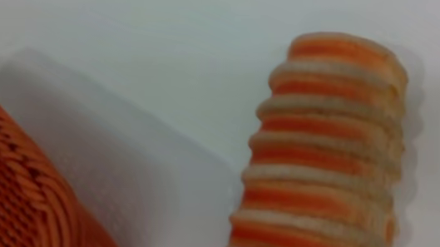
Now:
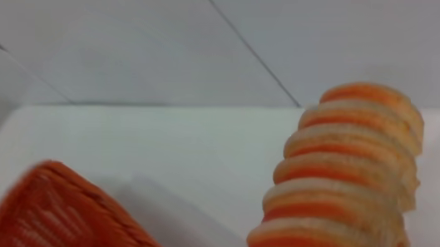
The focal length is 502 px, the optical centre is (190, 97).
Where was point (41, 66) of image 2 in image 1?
out of view
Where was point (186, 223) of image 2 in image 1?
[75, 96]
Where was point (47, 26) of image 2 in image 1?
out of view
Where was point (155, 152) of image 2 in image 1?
[41, 20]
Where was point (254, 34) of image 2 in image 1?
out of view
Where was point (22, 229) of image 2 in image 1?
out of view
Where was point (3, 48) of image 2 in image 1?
out of view
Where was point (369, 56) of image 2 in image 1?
out of view
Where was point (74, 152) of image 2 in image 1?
out of view
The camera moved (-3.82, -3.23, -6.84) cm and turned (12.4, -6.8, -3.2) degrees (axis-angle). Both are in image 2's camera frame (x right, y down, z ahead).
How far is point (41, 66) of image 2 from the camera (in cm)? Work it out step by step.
Match in image 1: out of view, so can't triangulate
Depth ≈ 62.0 cm
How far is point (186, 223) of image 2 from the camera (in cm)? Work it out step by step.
Match in image 1: (75, 96)
Lens distortion: small
Corrected for the turn = (75, 96) rotated by (-12.4, 6.8, 3.2) degrees = (132, 200)
Parallax in x = 132 - 186 = -54 px
Pixels from centre = 132 - 190 = -58 px
Depth = (focal length · move right - pixels from centre · move ahead) / parallax = (502 · (-3.82) - (-58) · (-6.84)) / (-54) = (-1917.64 - 396.72) / (-54) = -2314.36 / (-54) = 42.9 cm
